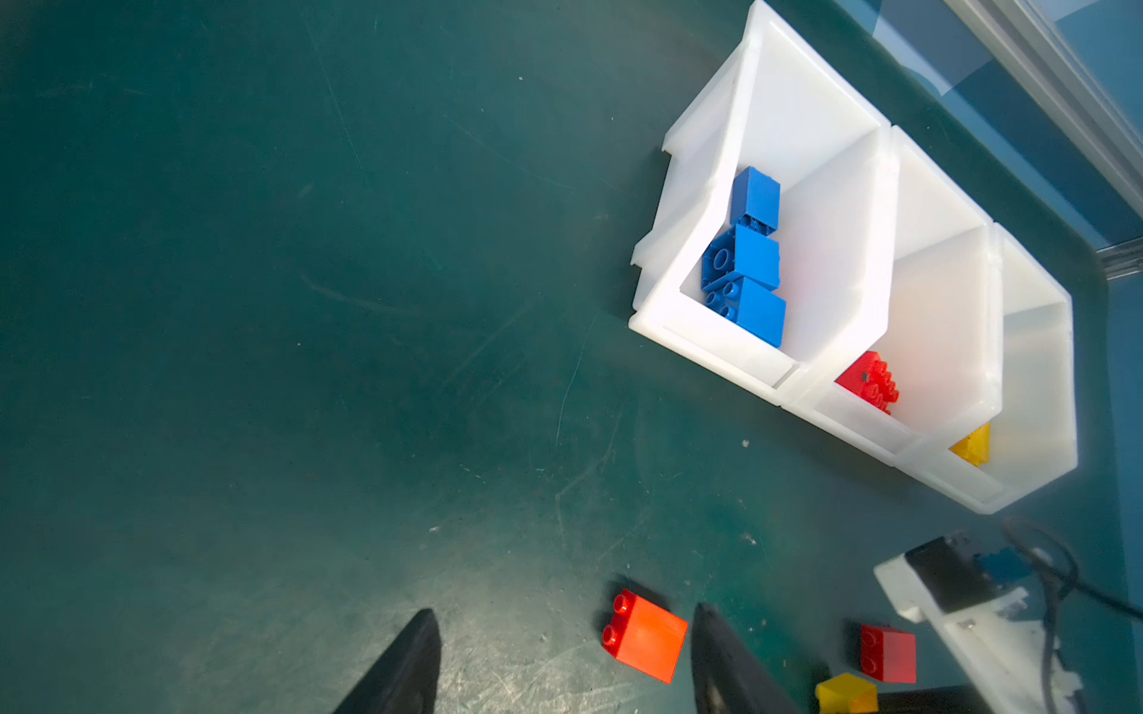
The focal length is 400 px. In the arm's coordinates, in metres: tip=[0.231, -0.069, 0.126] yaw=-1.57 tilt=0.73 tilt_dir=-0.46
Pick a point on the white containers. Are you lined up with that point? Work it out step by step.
White containers: at (822, 185)
Going straight down, the gripper lands at: (473, 529)
Gap right in the picture ≈ 0.227 m
Gap up in the picture ≈ 0.209 m
Picture right, in the arm's axes = (cos(yaw), sin(yaw)) = (cos(-1.57), sin(-1.57)) = (0.001, -1.000)
Picture up, in the arm's axes = (-sin(yaw), cos(yaw)) = (1.000, 0.001)
Move = gap right × picture right + gap up × picture up = 0.227 × (0.001, -1.000) + 0.209 × (1.000, 0.001) = (0.209, -0.227) m
Target = tip + move = (0.231, -0.069) + (0.209, -0.227) = (0.440, -0.296) m
Distance to move = √(0.209² + (-0.227)²) = 0.309 m
Lined up (within 0.02 m)? 0.309 ≥ 0.02, so no
